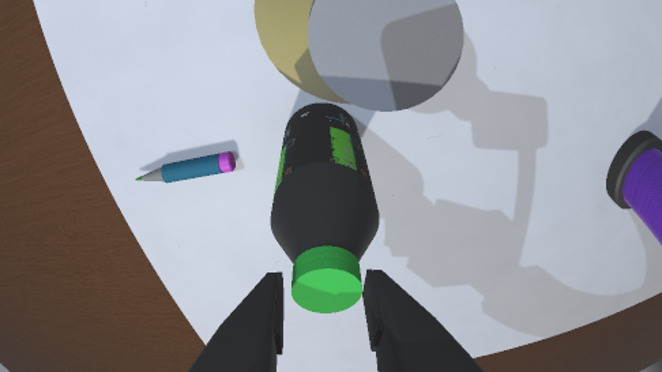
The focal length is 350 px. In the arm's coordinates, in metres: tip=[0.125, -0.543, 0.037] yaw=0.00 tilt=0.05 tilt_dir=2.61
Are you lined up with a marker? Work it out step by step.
Marker: pixel (192, 168)
Going straight down, the gripper lands at: (323, 265)
Error right in the image ≈ -0.099 m
Error up in the image ≈ -0.023 m, ignoring height (the point only appears above the landing spot because of the viewpoint)
Image right, in the arm's axes = (cos(yaw), sin(yaw)) = (cos(0.00), sin(0.00)) = (1.000, 0.000)
Image up, in the arm's axes = (-sin(yaw), cos(yaw)) = (0.000, 1.000)
Move = error right · image right + error up · image up = -0.099 · (1.000, 0.000) + (-0.023) · (0.000, 1.000) = (-0.099, -0.023) m
Goal = tip + move = (0.125, -0.543) + (-0.099, -0.023) = (0.026, -0.566) m
Distance to move = √((-0.099)² + (-0.023)²) = 0.102 m
Lined up (within 0.02 m)? 0.102 ≥ 0.02, so no
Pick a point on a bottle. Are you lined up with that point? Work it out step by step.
Bottle: pixel (324, 207)
Going straight down, the gripper lands at: (323, 265)
Error right in the image ≈ 0.000 m
Error up in the image ≈ 0.017 m
Image right, in the arm's axes = (cos(yaw), sin(yaw)) = (cos(0.00), sin(0.00)) = (1.000, 0.000)
Image up, in the arm's axes = (-sin(yaw), cos(yaw)) = (0.000, 1.000)
Move = error right · image right + error up · image up = 0.000 · (1.000, 0.000) + 0.017 · (0.000, 1.000) = (0.000, 0.017) m
Goal = tip + move = (0.125, -0.543) + (0.000, 0.017) = (0.125, -0.526) m
Distance to move = √(0.000² + 0.017²) = 0.017 m
Lined up (within 0.02 m)? 0.017 < 0.02, so yes
